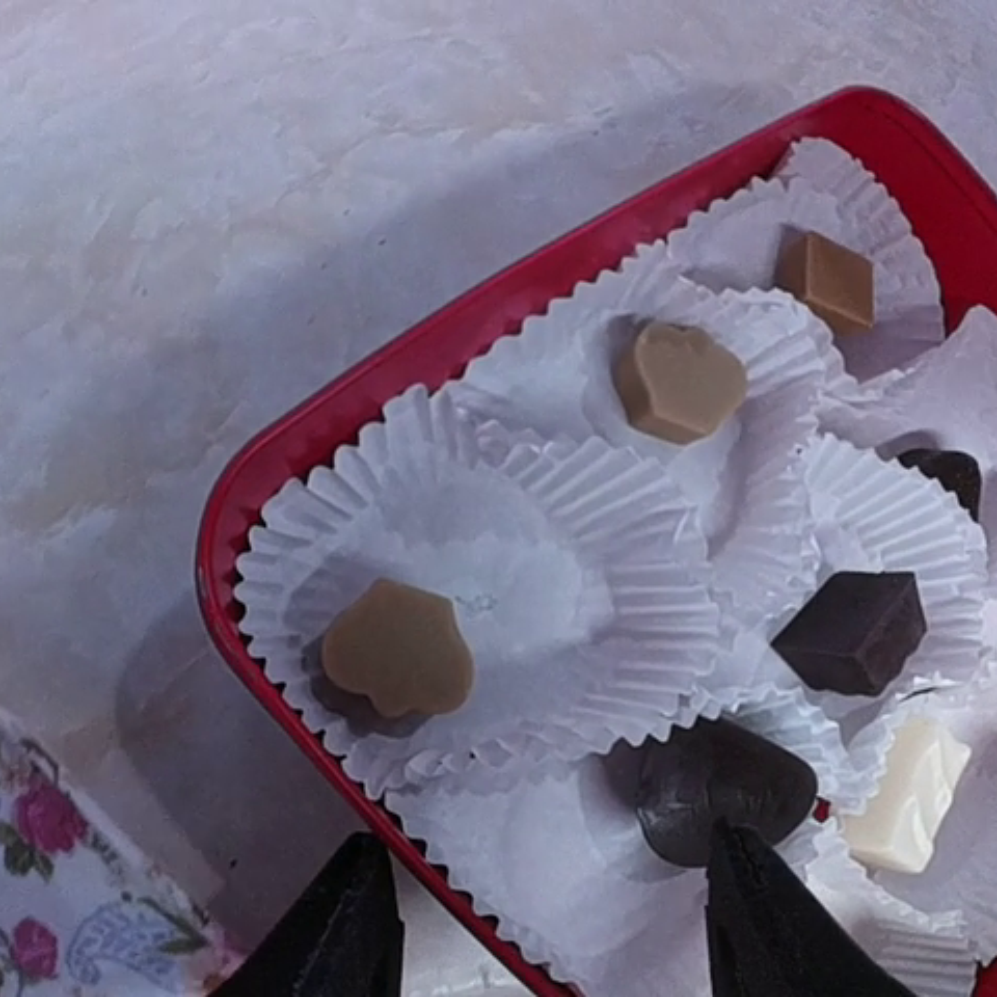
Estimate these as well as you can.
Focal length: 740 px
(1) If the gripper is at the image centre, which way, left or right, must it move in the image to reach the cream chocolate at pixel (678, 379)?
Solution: right
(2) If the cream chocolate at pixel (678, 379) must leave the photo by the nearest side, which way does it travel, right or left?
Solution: right
